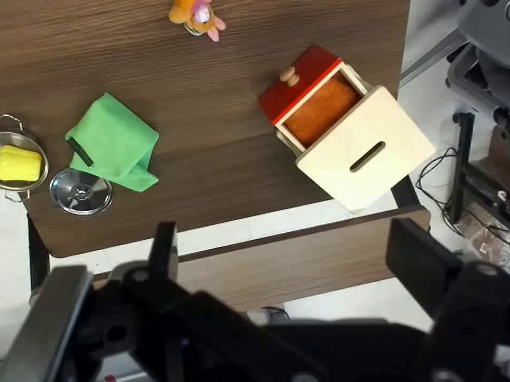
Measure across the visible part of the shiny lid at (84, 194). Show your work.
Actual size: about 9.7 cm
Edge pixels: (50, 184), (110, 203)
Apparent size = sqrt((110 - 50)^2 + (203 - 184)^2) = 63 px
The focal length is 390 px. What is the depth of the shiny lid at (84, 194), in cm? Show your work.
Depth = focal length * actual size / apparent size = 390 * 9.7 / 63 = 60.0 cm
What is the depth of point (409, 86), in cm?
139.7
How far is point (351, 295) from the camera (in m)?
2.150
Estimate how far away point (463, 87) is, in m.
1.094
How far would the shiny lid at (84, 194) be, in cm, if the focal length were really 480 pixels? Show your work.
Depth = focal length * actual size / apparent size = 480 * 9.7 / 63 = 73.9 cm
